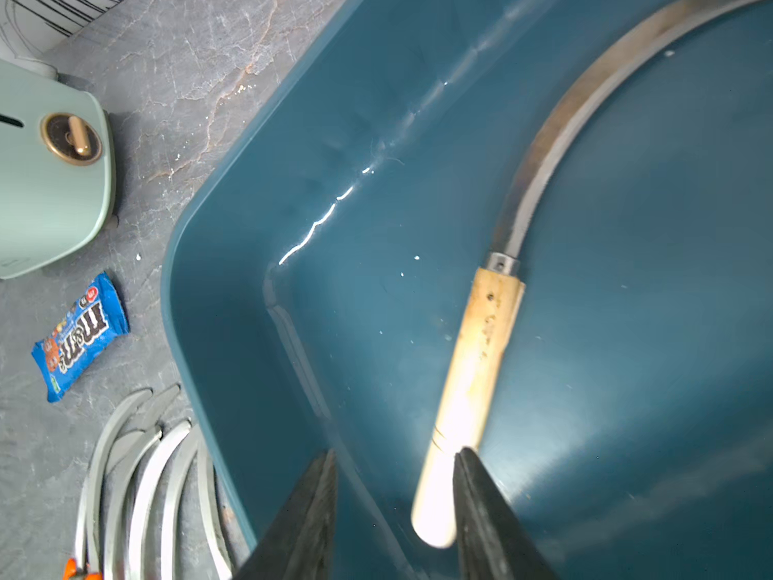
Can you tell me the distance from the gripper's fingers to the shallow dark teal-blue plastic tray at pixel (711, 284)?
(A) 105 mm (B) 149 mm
B
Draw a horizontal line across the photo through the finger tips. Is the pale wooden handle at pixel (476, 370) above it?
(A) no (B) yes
B
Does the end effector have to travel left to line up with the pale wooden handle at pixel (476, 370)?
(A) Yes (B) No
B
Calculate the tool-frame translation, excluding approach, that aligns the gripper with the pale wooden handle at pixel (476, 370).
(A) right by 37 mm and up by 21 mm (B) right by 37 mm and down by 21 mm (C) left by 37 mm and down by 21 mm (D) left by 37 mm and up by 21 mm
B
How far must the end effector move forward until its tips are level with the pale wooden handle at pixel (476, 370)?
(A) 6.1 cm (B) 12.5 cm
A
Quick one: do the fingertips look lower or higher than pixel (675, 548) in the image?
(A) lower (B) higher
B
